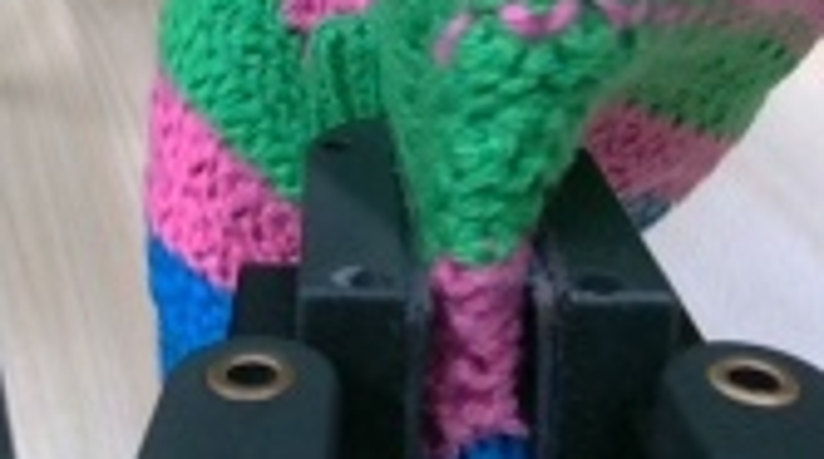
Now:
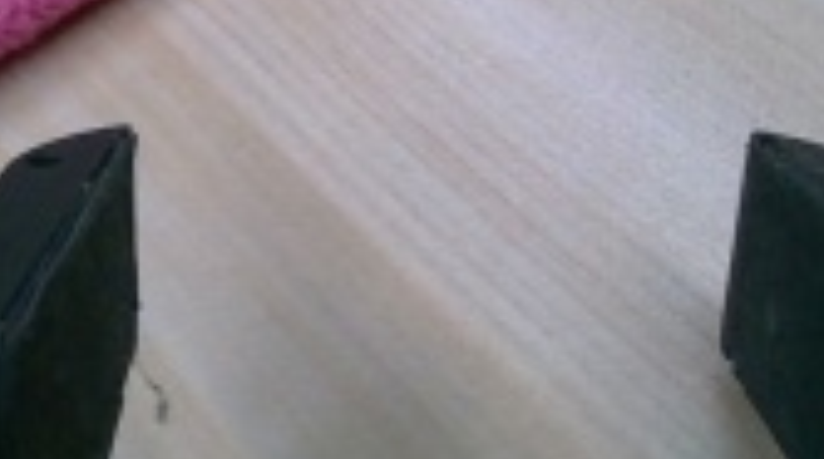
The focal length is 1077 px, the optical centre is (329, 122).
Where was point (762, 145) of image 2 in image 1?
on the gripper
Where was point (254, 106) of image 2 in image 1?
out of view
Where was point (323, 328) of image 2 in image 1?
out of view
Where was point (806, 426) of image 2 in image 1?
on the gripper
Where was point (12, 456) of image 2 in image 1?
on the gripper
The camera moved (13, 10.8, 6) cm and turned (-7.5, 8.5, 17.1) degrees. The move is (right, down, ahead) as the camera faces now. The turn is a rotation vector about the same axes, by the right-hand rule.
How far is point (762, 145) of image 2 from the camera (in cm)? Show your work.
Match in image 1: it moves with the camera, so can't triangulate
Estimated depth ≈ 8.7 cm
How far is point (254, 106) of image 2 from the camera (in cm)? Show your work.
Match in image 1: out of view, so can't triangulate
Estimated depth ≈ 14.3 cm
